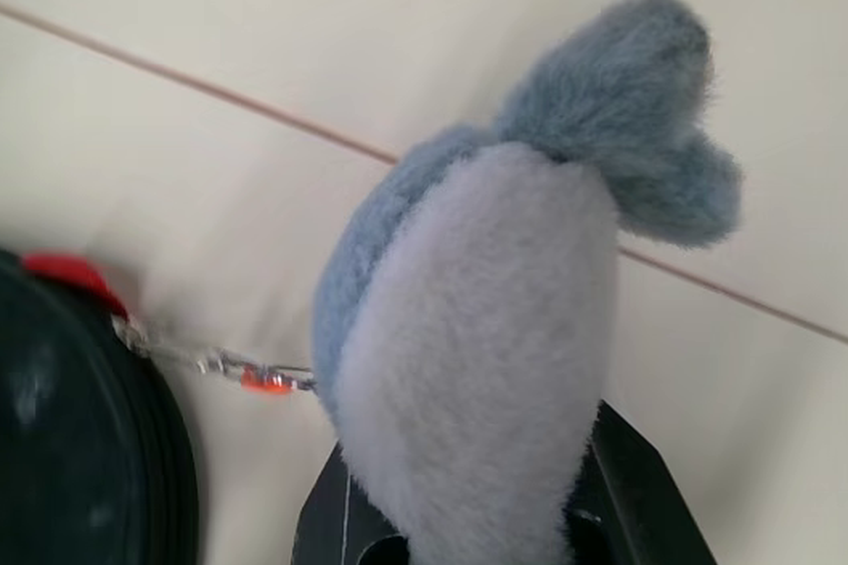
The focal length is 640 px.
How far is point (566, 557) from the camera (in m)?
0.062
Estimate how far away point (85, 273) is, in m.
0.148
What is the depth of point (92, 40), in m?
0.179
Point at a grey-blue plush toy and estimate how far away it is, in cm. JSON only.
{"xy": [464, 305], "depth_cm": 5.8}
